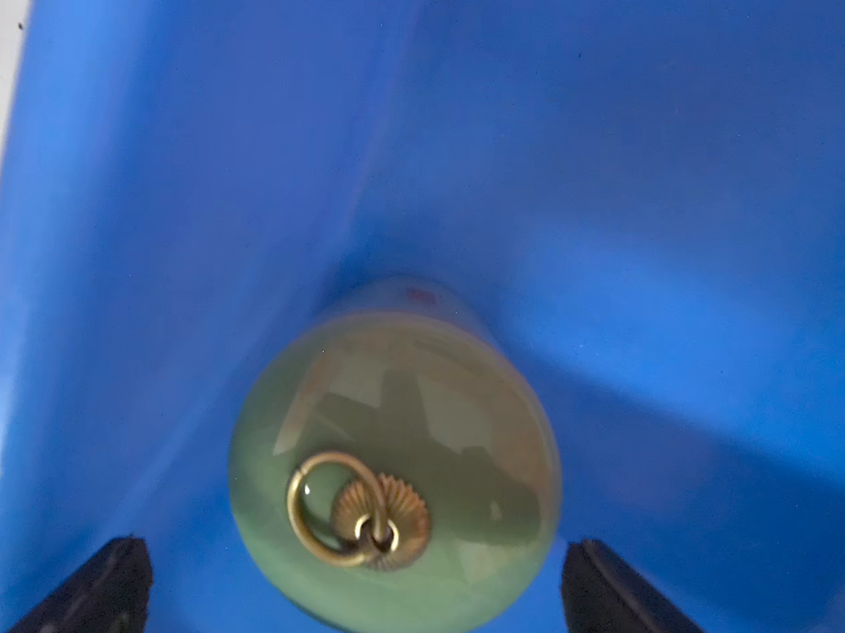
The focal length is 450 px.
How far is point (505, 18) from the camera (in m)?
0.165
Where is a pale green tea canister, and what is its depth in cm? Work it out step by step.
Position in the image: (394, 423)
Opposite edges: (286, 349), (505, 609)
Size in the image = √((505 − 286)² + (609 − 349)²) = 340 px
Actual size ≈ 7.9 cm
Depth = focal length × actual size / size in the image = 450 × 7.9 / 340 = 10.5 cm
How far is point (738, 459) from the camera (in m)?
0.180
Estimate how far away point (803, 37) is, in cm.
15.5
